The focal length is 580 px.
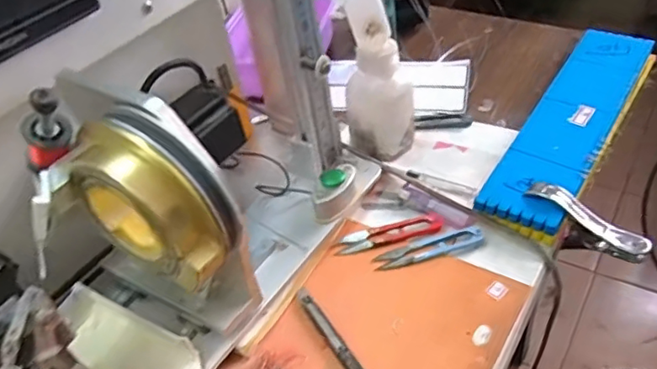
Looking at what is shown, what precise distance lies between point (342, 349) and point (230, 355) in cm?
8.9

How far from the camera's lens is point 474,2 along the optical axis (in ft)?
6.87

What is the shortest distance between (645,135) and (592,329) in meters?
0.74

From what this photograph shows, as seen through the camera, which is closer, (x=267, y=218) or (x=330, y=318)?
(x=330, y=318)

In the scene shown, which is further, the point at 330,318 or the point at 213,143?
the point at 213,143

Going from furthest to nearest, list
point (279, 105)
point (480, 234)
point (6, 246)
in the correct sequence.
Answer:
point (279, 105) > point (480, 234) > point (6, 246)

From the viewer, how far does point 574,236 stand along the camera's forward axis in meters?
0.51

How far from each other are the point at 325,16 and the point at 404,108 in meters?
0.26

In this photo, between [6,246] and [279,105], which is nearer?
[6,246]

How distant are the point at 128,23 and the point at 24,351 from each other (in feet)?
0.83

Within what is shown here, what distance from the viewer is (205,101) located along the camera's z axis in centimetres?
53.4

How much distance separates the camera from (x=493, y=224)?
52.2cm

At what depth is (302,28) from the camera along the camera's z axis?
1.636 feet

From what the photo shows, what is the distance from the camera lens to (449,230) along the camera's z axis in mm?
536

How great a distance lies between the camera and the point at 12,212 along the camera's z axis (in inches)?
18.31

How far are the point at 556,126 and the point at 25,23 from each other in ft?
1.55

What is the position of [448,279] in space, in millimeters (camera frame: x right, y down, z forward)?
(105, 83, 490)

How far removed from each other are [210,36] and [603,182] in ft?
4.17

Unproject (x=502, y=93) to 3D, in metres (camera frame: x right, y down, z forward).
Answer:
(0.213, -0.110, 0.699)

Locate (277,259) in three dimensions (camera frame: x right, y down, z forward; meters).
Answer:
(-0.044, 0.067, 0.512)

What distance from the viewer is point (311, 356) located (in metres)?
0.45

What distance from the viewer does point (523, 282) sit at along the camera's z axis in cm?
48.5

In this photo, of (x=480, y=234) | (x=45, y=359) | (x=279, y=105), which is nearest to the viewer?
(x=45, y=359)
